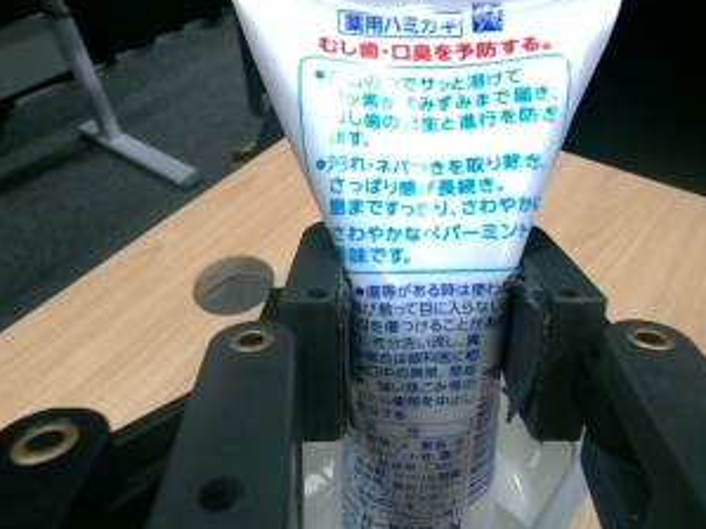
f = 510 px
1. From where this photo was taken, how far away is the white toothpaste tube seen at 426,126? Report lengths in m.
about 0.084 metres
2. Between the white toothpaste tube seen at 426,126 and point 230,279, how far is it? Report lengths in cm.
about 26.4 centimetres
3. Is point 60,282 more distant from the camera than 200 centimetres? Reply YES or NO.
NO
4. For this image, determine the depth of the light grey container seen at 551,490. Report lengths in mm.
about 216 millimetres
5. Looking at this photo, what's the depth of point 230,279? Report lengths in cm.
about 33.0 centimetres
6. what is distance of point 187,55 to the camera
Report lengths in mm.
about 2073 millimetres
